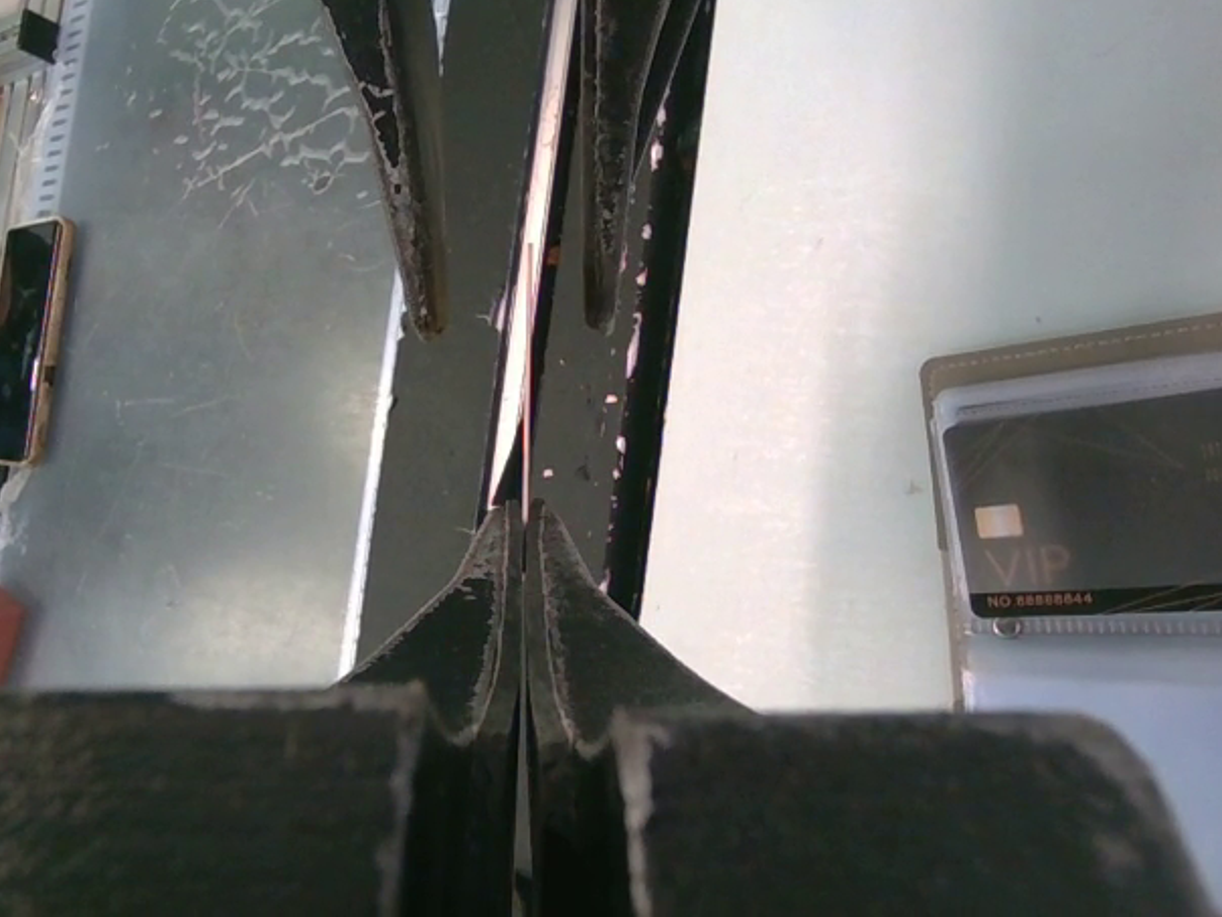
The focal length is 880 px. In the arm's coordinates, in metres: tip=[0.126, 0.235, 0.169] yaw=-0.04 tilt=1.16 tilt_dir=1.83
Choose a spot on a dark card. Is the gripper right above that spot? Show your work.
Dark card: at (1178, 503)
Going straight down, the gripper lands at: (805, 557)
Error right in the image ≈ 0.099 m
Error up in the image ≈ 0.011 m
Image right, in the arm's axes = (cos(yaw), sin(yaw)) = (cos(-0.04), sin(-0.04)) = (0.999, -0.040)
Image up, in the arm's axes = (-sin(yaw), cos(yaw)) = (0.040, 0.999)
Move = error right × image right + error up × image up = 0.099 × (0.999, -0.040) + 0.011 × (0.040, 0.999) = (0.099, 0.007) m
Goal = tip + move = (0.126, 0.235) + (0.099, 0.007) = (0.225, 0.242) m
Length of the move = √(0.099² + 0.007²) = 0.099 m
Lined up (within 0.02 m)? 0.099 ≥ 0.02, so no
